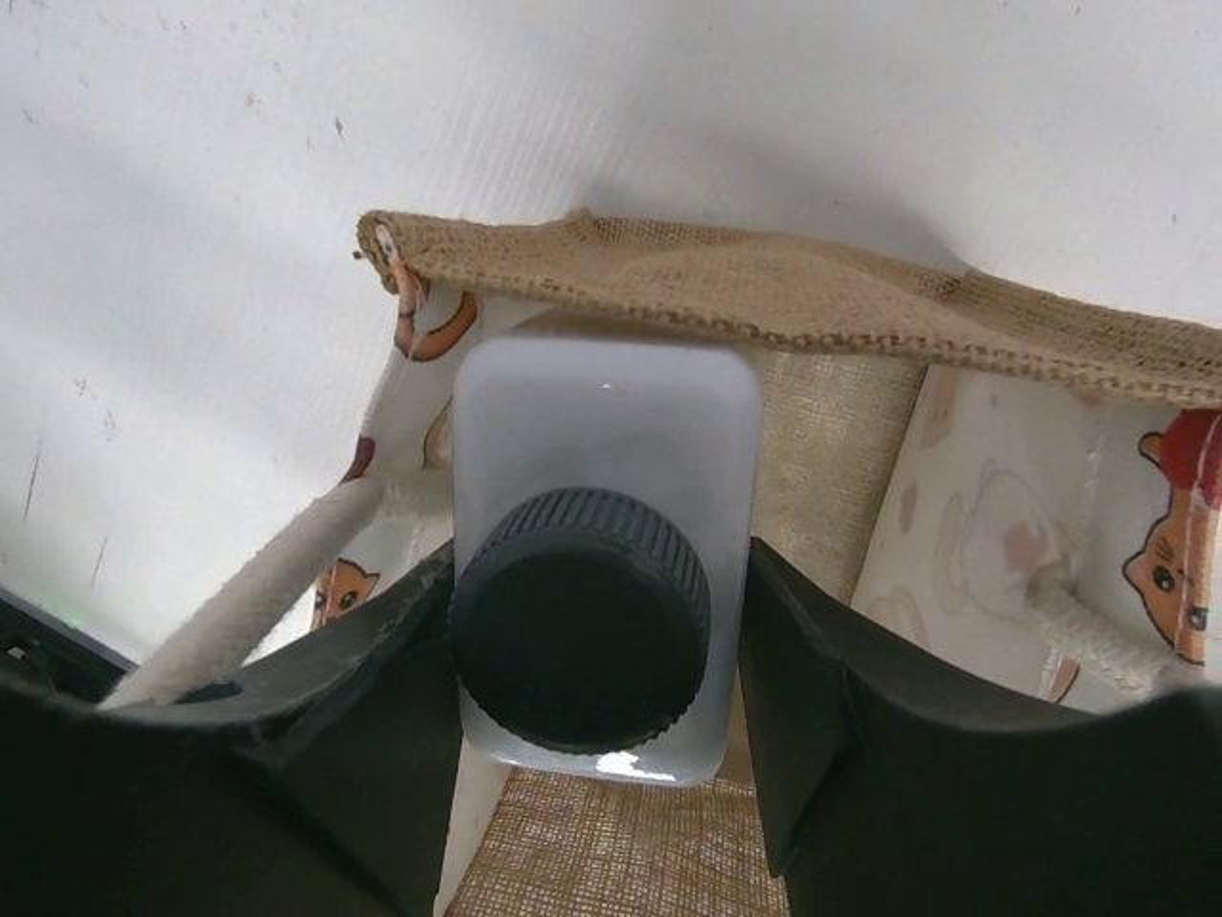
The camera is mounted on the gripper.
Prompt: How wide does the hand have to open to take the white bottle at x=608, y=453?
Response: 44 millimetres.

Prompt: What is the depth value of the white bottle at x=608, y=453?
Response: 104 millimetres.

